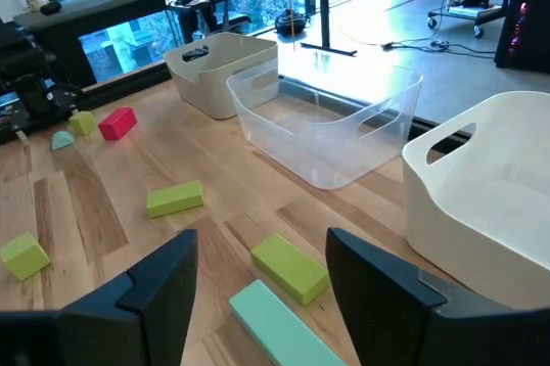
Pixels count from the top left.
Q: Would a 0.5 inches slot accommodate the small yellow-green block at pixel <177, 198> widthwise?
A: no
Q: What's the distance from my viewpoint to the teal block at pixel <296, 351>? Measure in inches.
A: ~8 inches
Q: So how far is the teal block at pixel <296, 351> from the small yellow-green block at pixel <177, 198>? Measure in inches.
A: ~8 inches
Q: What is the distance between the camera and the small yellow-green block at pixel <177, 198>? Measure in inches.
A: ~14 inches
